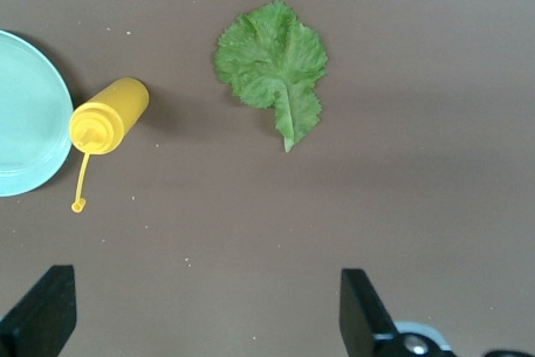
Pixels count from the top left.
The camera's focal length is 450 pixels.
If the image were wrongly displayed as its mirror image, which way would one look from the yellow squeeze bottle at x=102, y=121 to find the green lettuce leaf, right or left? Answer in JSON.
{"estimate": "left"}
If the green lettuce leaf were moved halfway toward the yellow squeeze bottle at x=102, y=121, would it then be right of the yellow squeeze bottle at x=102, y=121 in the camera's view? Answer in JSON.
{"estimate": "yes"}
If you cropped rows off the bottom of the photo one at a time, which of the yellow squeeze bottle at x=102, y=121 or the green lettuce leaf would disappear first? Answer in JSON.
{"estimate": "the yellow squeeze bottle"}
